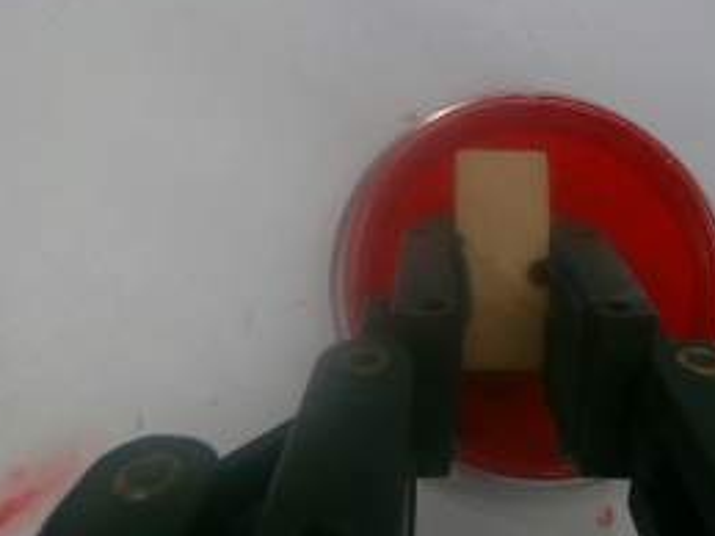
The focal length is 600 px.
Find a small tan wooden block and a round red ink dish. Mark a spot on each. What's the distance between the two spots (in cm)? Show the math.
Small tan wooden block: pixel (501, 214), depth ~ 9.6 cm
Round red ink dish: pixel (639, 183), depth ~ 12.5 cm
Difference in the image plane ~ 3.2 cm
Depth difference = 12.5 - 9.6 = 2.9 cm
Total distance = sqrt(difference in the image plane**2 + depth difference**2) = sqrt(3.2**2 + 2.9**2) = 4.3 cm
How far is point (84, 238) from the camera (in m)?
0.13
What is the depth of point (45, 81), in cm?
13.6
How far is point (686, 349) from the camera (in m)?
0.07
